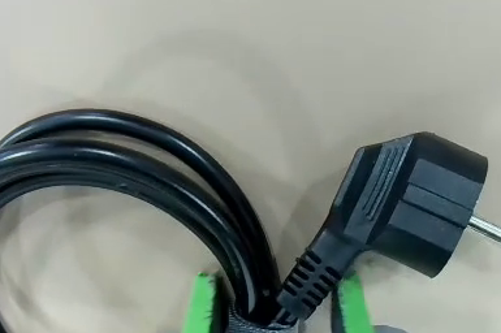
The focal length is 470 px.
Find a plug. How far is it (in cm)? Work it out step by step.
Position in the image: (409, 190)
Endpoints: (363, 147), (399, 261)
Span in pixels = sqrt((399 - 363)**2 + (261 - 147)**2) = 120 px
True span ~ 3.2 cm
Depth = focal length * true span / span in pixels = 470 * 3.2 / 120 = 12.5 cm
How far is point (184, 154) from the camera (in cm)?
13.6
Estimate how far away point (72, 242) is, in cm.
14.7
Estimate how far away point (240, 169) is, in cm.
14.2
